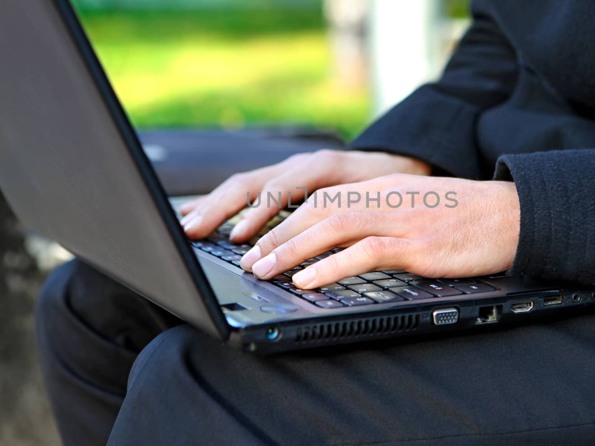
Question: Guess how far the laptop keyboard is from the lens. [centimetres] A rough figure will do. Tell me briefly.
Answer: Its depth is about 72 cm.

